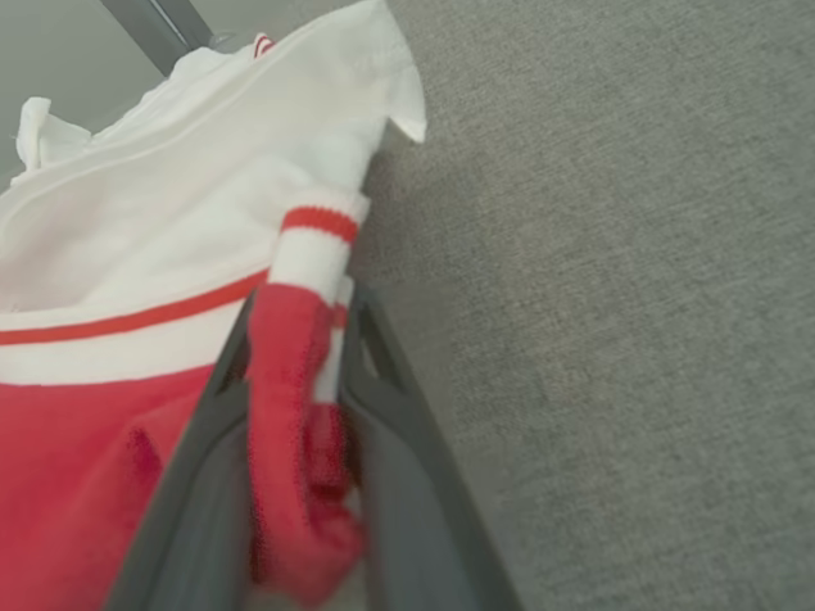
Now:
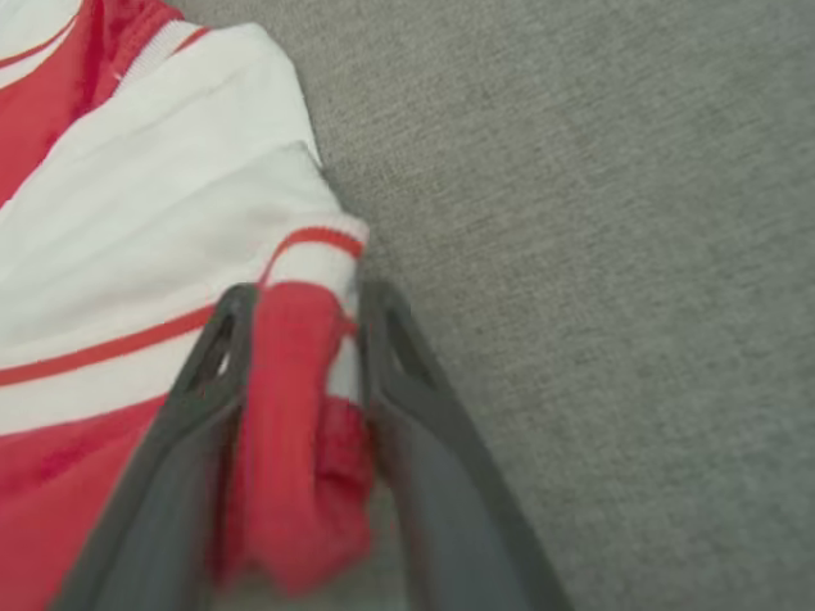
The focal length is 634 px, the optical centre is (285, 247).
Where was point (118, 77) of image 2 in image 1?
hidden
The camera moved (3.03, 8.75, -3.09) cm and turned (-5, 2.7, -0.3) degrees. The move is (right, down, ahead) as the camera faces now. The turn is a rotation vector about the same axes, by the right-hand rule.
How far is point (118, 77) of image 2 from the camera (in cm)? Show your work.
Same point in image 1: hidden, so can't triangulate
Depth by eye ≈ 19.3 cm
